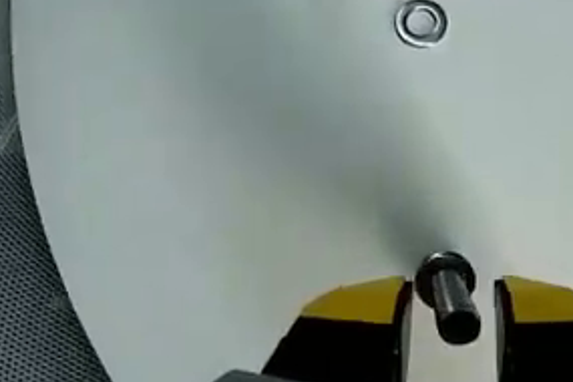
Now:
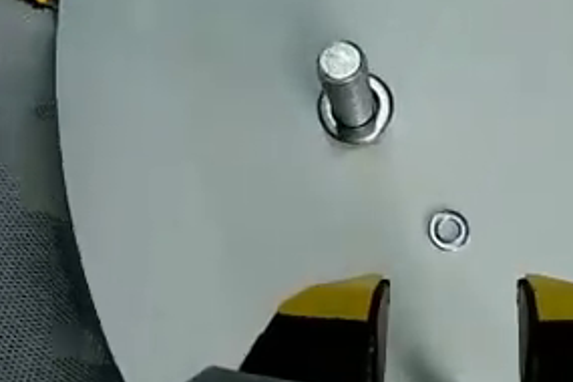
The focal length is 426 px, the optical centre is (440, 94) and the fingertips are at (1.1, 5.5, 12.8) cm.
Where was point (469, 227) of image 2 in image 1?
[447, 18]
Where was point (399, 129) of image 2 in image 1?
out of view
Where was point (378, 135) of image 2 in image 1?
out of view
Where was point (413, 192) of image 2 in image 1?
out of view
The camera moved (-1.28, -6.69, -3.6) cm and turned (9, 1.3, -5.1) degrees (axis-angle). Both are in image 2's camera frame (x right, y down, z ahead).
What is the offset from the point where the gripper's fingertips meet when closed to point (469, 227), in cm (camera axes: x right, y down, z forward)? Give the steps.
Match in image 1: (447, 18)
Lens distortion: small
Corrected for the turn = (447, 18) rotated by (-9, -1.3, 5.1) degrees = (441, 86)
Shift in y = 86 - 227 = -141 px
Pixels from centre = 86 - 94 = -8 px
Depth = (focal length × move down - pixels from centre × move ahead) / shift = (426 × (-6.69) - (-8) × (-3.6)) / (-141) = (-2849.94 - 28.8) / (-141) = -2878.74 / (-141) = 20.4 cm
Right of the camera ≈ 1.5 cm
Down from the camera ≈ 6.6 cm
From the fingertips = (right, down, depth) - fingertips = (1.5, 6.6, 20.4) - (1.1, 5.5, 12.8) = (0.4, 1.1, 7.6) cm
Between the fingers? no
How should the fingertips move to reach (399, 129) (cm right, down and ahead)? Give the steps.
Match in image 1: out of view, so can't triangulate
Estimated depth ≈ 21.5 cm
Right of the camera = (x - centre x) × depth / focal length = (399 - 440) × 21.5 / 426 = -2.1 cm
Down from the camera = (y - centre y) × depth / focal length = (129 - 94) × 21.5 / 426 = 1.8 cm
From the fingertips = (right, down, depth) - fingertips = (-2.1, 1.8, 21.5) - (1.1, 5.5, 12.8) = (-3.2, -3.7, 8.7) cm
Between the fingers? no
